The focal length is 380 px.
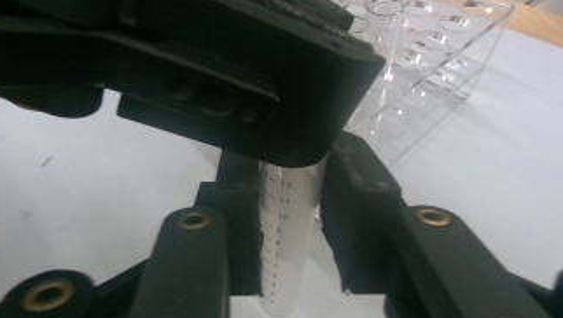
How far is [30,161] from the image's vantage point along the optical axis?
23.6 cm

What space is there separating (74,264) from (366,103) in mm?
167

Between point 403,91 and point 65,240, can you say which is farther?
point 65,240

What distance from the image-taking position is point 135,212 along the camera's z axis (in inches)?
8.38

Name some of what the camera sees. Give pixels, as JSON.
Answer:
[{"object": "clear graduated tube", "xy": [284, 236]}]

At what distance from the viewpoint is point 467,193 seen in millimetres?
226

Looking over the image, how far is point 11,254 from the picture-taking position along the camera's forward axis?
19.3 centimetres

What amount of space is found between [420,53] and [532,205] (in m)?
0.11

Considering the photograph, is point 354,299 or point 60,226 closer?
point 354,299

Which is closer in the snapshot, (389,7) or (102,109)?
(389,7)

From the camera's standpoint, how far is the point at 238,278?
79mm

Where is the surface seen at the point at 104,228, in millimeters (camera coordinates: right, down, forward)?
(-99, 38, 205)

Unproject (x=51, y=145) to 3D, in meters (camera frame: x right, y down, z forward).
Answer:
(-0.153, -0.009, 0.245)

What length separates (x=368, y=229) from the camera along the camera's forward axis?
7.9 cm

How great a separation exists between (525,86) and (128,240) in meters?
0.30

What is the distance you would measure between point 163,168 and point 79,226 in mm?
58

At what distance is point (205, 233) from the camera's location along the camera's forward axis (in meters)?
0.07

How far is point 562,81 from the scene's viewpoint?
29.7cm
